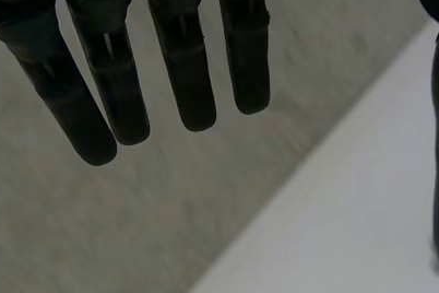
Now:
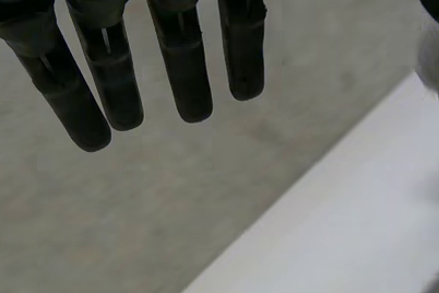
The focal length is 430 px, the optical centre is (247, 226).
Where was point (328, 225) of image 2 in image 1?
[351, 184]
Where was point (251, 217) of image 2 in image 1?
[274, 186]
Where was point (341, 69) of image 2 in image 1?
[350, 32]
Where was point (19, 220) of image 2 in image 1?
[56, 207]
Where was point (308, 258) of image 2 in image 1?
[334, 217]
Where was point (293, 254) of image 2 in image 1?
[319, 215]
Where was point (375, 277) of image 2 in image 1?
[401, 225]
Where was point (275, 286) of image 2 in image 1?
[305, 246]
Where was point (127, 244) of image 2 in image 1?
[158, 222]
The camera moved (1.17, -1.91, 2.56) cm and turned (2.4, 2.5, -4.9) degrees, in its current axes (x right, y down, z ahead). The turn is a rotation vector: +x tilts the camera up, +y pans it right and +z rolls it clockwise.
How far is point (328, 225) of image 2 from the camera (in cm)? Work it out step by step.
Same point in image 1: (351, 184)
Lens distortion: small
Without the rotation = (351, 184) rotated by (-2.4, -2.5, 4.9) degrees = (333, 211)
Parallax in y = 211 − 225 = -14 px
Pixels from centre = 211 − 226 = -15 px
Depth = (focal length × move down − pixels from centre × move ahead) / parallax = (430 × (-1.91) − (-15) × 2.56) / (-14) = (-821.3 − (-38.4)) / (-14) = -782.9 / (-14) = 55.9 cm
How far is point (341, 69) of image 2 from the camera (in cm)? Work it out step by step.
Same point in image 1: (350, 32)
Lens distortion: small
Without the rotation = (350, 32) rotated by (-2.4, -2.5, 4.9) degrees = (344, 63)
Parallax in y = 63 − 69 = -6 px, too small to triangulate
Depth by eye ≈ 74.0 cm
